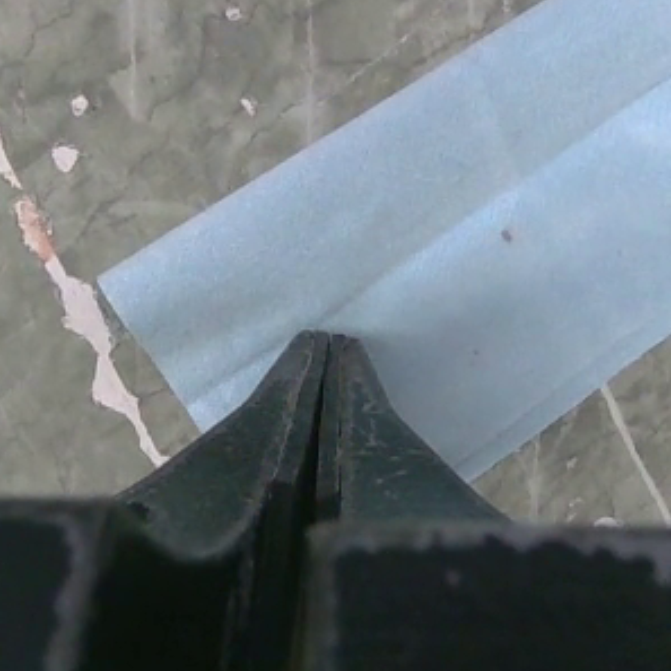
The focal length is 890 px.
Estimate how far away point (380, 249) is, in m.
0.156
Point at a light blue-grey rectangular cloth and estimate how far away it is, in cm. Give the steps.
Position in the image: (520, 220)
Edge pixels: (428, 75), (613, 374)
Apparent span = sqrt((613 - 428)^2 + (374 - 75)^2) = 352 px
Physical span: about 6.7 cm
Depth = focal length * physical span / apparent span = 890 * 6.7 / 352 = 16.9 cm
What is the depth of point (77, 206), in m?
0.142
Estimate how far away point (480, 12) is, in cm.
15.6
